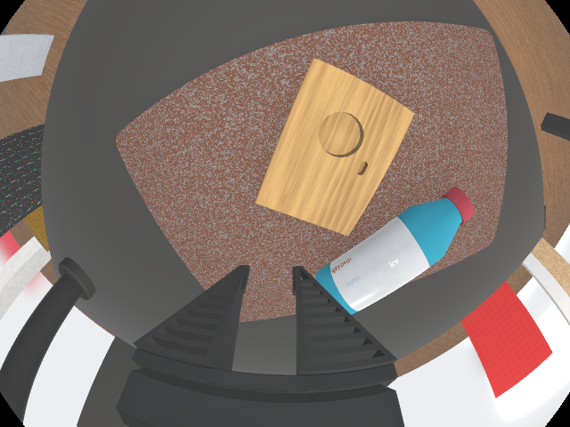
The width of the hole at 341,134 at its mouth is 31 mm.
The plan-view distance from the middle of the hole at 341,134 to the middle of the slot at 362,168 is 29 mm.
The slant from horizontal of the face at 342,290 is 44 deg.
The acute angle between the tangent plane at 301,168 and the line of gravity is 90 deg.
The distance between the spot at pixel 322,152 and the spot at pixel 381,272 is 95 mm.
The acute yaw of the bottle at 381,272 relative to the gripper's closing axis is 42 deg.
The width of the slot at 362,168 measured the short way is 6 mm.
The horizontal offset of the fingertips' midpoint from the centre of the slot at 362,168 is 75 mm.
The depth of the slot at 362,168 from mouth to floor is 6 mm.
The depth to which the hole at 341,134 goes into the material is 8 mm.
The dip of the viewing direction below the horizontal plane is 62 deg.
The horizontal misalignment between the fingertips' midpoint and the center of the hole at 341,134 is 79 mm.
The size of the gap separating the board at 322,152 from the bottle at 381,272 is 11 mm.
